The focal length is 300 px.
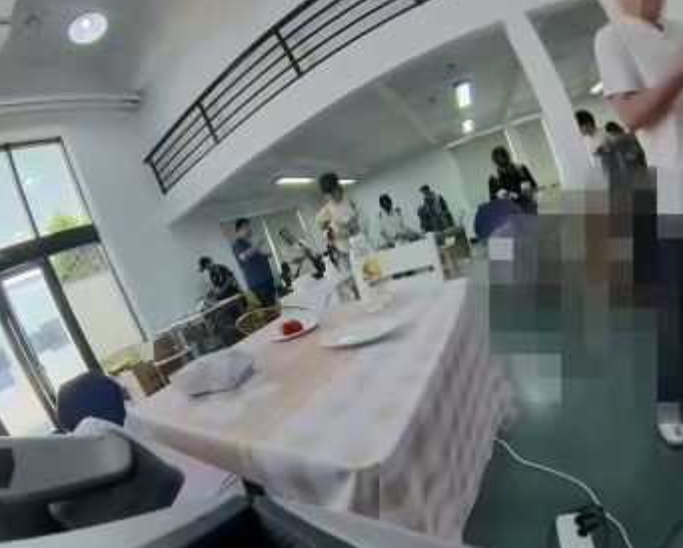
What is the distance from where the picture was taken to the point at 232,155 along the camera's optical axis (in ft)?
12.658

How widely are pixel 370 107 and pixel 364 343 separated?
400.5 centimetres

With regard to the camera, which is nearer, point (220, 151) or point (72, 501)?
point (72, 501)

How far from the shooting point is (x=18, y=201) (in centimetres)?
272.2

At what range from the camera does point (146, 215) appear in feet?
13.614

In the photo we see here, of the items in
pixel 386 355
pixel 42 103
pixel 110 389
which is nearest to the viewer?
pixel 386 355

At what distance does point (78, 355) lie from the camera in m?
2.908

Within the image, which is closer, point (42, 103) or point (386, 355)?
point (386, 355)

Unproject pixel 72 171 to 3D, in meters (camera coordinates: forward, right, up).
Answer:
(3.437, -3.851, 1.823)

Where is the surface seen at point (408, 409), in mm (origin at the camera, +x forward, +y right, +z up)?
(319, 79, -144)

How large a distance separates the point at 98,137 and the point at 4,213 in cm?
191.5

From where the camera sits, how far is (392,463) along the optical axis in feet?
0.813

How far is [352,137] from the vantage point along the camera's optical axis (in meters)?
4.626

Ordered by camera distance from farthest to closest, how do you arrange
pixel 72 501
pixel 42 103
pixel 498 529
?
1. pixel 42 103
2. pixel 498 529
3. pixel 72 501

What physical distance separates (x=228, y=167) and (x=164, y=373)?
2.846 meters

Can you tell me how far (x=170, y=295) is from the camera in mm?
4106

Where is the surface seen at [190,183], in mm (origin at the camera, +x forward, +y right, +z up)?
(4204, -2174, 1464)

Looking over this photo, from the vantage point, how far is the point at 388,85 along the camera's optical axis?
3468 millimetres

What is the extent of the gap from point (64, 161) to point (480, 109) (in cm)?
632.7

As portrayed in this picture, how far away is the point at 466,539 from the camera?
0.718m

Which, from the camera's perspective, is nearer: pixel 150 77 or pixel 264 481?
pixel 264 481

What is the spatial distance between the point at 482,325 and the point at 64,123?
5.716 m

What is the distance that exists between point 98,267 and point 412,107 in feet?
16.257
